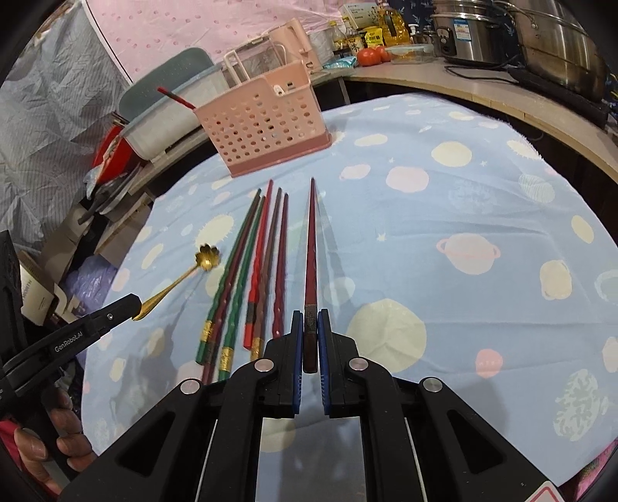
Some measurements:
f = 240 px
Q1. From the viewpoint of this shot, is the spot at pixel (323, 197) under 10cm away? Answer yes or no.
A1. No.

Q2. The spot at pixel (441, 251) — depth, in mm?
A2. About 163mm.

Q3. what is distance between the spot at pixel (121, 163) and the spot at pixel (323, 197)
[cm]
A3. ~88.9cm

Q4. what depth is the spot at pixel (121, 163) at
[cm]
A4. 64.5cm from the camera.

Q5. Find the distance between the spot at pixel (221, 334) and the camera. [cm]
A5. I'd estimate 18.5cm.

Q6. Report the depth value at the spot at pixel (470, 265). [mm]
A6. Close to 147mm.

